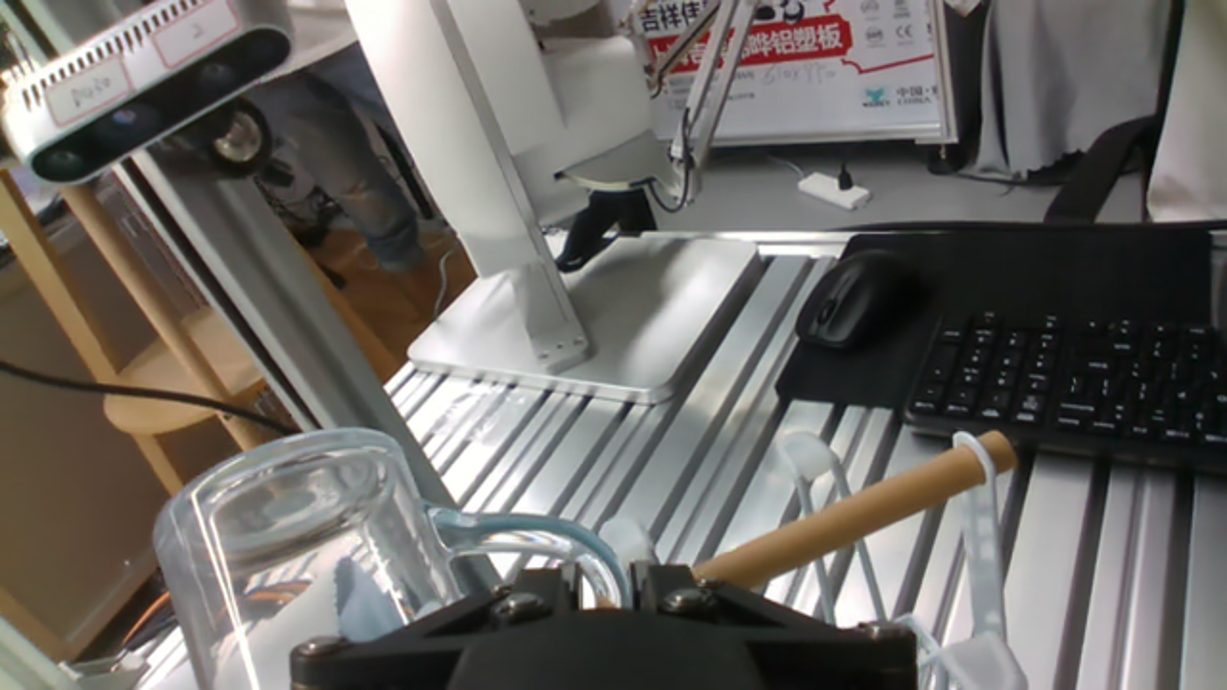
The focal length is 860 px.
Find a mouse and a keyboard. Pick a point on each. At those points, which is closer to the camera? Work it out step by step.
Mouse: pixel (867, 290), depth: about 62.7 cm
Keyboard: pixel (1084, 386), depth: about 51.2 cm
Depths: 51.2 < 62.7
Closer: keyboard
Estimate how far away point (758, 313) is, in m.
0.702
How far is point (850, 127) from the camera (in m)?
2.402
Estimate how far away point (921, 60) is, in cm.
218.7
